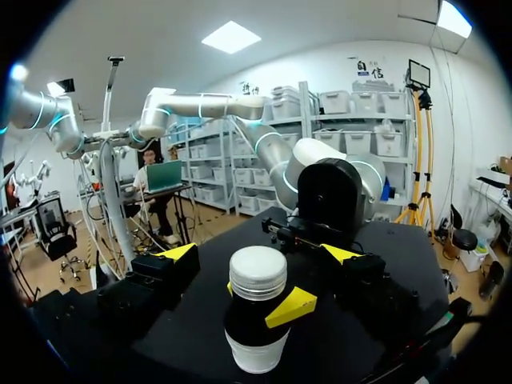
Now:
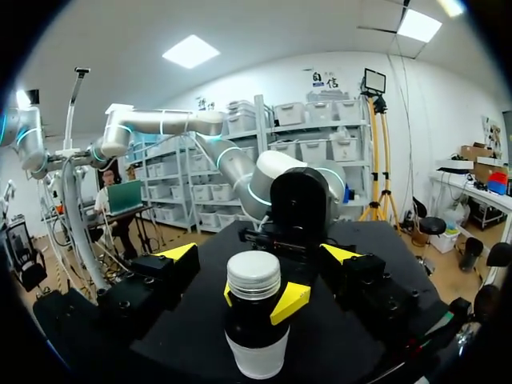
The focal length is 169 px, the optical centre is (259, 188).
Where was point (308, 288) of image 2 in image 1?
[314, 298]
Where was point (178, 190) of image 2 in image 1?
[219, 172]
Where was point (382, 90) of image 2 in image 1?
[427, 85]
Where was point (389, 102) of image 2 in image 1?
[434, 98]
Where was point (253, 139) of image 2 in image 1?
[297, 126]
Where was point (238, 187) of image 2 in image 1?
[274, 174]
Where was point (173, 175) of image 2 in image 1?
[215, 157]
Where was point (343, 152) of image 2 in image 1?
[387, 146]
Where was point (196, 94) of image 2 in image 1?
[240, 78]
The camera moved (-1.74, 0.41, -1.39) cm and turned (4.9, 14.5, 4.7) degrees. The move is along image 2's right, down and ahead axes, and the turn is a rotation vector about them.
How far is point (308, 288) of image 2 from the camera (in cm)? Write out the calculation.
Same point in image 1: (314, 298)
Lens distortion: too large to triangulate
Depth ≈ 11.6 cm
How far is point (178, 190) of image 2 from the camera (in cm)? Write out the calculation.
Same point in image 1: (219, 172)
Lens distortion: too large to triangulate
Depth ≈ 237.4 cm
